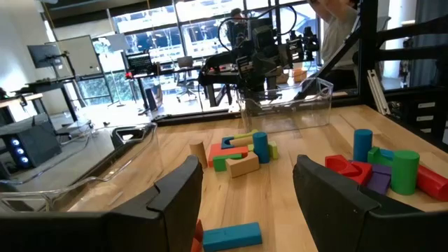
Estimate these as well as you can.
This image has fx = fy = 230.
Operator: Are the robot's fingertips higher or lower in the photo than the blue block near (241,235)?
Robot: Higher
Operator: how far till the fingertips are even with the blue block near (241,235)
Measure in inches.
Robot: 4.6 in
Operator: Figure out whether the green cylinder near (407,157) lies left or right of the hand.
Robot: Right
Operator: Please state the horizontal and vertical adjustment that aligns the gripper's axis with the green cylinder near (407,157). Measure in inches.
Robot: 9.1 in to the right; 3.3 in down
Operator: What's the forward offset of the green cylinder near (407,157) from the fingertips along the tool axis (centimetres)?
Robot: 17.4 cm
